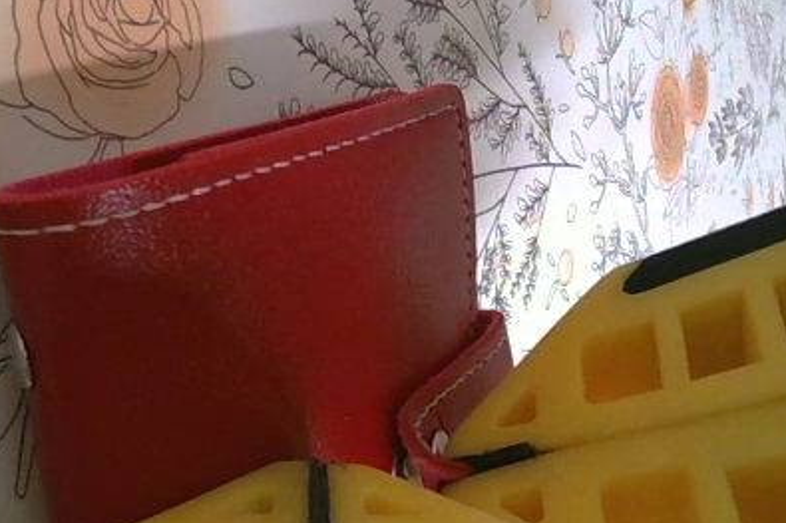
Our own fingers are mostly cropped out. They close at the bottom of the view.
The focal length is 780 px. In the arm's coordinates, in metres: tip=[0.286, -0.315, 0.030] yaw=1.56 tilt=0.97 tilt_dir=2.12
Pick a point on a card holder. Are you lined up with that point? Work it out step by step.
Card holder: at (239, 305)
Going straight down, the gripper lands at: (225, 473)
Gap right in the image ≈ -0.013 m
Gap up in the image ≈ 0.026 m
Image right, in the arm's axes = (cos(yaw), sin(yaw)) = (cos(1.56), sin(1.56)) = (0.011, 1.000)
Image up, in the arm's axes = (-sin(yaw), cos(yaw)) = (-1.000, 0.011)
Move = gap right * image right + gap up * image up = -0.013 * (0.011, 1.000) + 0.026 * (-1.000, 0.011) = (-0.026, -0.013) m
Goal = tip + move = (0.286, -0.315) + (-0.026, -0.013) = (0.260, -0.328) m
Length of the move = sqrt((-0.026)^2 + (-0.013)^2) = 0.029 m
Lined up (within 0.02 m)? 0.029 >= 0.02, so no
